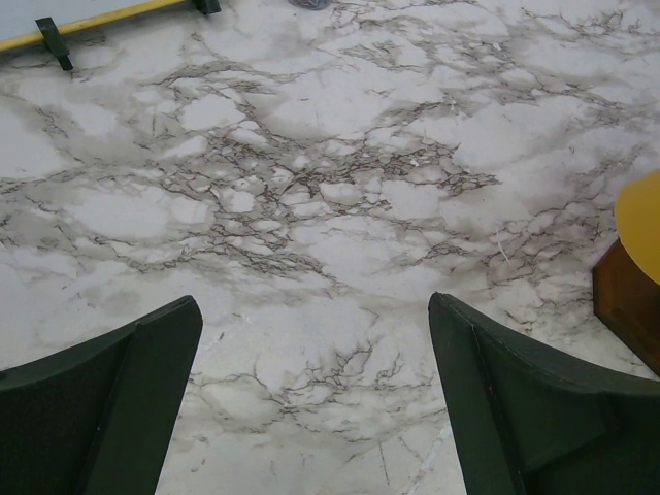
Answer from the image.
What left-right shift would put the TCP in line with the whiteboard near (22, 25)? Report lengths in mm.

255 mm left

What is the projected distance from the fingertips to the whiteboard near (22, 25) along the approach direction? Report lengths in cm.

28.8 cm

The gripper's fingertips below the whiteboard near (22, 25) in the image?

yes

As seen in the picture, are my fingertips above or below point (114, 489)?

above

